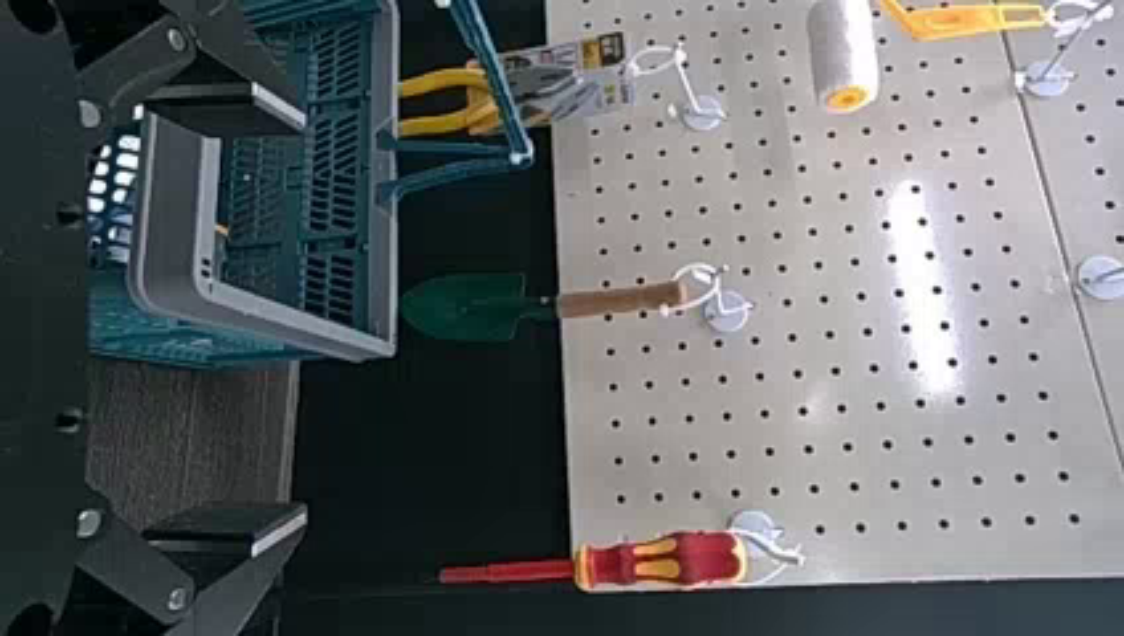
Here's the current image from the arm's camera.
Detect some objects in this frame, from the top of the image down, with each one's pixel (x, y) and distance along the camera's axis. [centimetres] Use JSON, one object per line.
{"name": "white paint roller", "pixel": [844, 51], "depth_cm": 40.2}
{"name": "yellow pliers", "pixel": [481, 112], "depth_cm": 45.8}
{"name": "white hook", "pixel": [701, 115], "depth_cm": 51.1}
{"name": "teal plastic basket", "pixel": [292, 213], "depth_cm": 45.2}
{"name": "green garden trowel", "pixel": [491, 306], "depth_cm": 42.2}
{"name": "white hook", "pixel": [727, 311], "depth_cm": 46.4}
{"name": "beige pegboard", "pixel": [910, 390], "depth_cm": 43.8}
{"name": "white hook", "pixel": [759, 531], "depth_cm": 42.5}
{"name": "red yellow screwdriver", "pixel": [679, 560], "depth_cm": 33.8}

